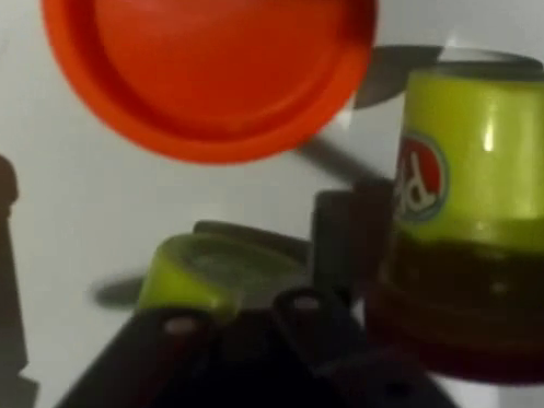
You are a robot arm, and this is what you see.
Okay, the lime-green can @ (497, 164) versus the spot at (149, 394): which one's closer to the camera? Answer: the spot at (149, 394)
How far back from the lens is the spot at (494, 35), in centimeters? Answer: ~17.1 cm
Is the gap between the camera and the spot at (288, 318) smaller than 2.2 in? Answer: nope
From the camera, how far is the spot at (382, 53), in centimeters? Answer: ~17.4 cm
